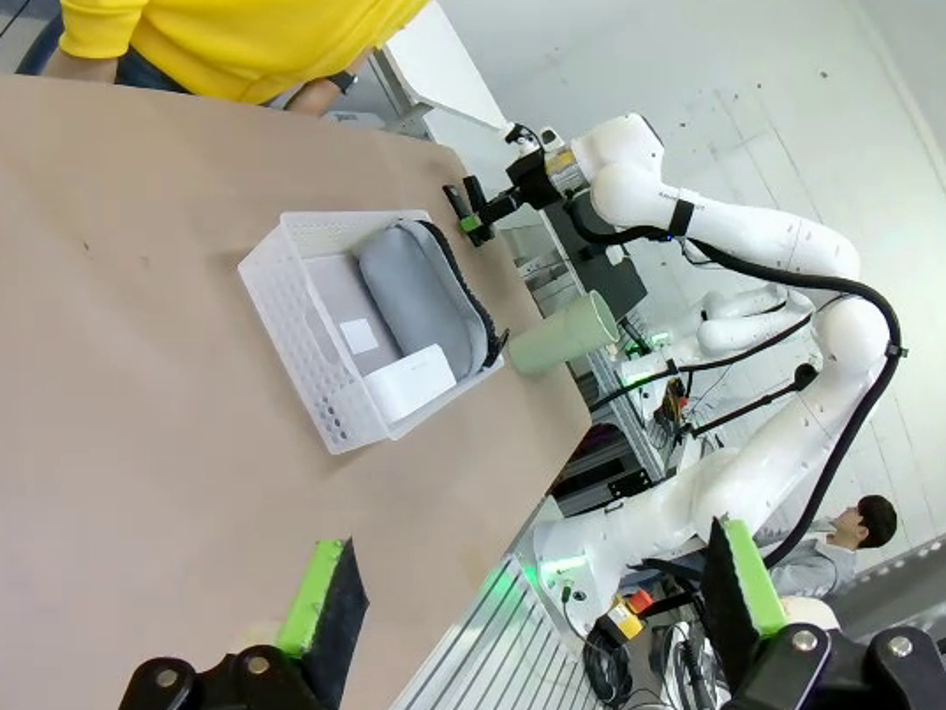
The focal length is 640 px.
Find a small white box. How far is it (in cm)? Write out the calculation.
Pixel: (420, 377)
Edge pixels: (400, 360), (422, 404)
Size in pixels = sqrt((422 - 400)^2 + (404 - 360)^2) = 49 px
Physical size: about 4.5 cm
Depth = focal length * physical size / size in pixels = 640 * 4.5 / 49 = 58.8 cm
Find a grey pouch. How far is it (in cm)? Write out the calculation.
Pixel: (427, 305)
Edge pixels: (385, 229), (469, 375)
Size in pixels = sqrt((469 - 385)^2 + (375 - 229)^2) = 168 px
Physical size: about 18.6 cm
Depth = focal length * physical size / size in pixels = 640 * 18.6 / 168 = 70.9 cm
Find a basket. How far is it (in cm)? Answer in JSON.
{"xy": [302, 279], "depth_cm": 51.0}
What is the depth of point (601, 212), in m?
0.887
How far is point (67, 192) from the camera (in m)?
0.407
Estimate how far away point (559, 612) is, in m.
0.994
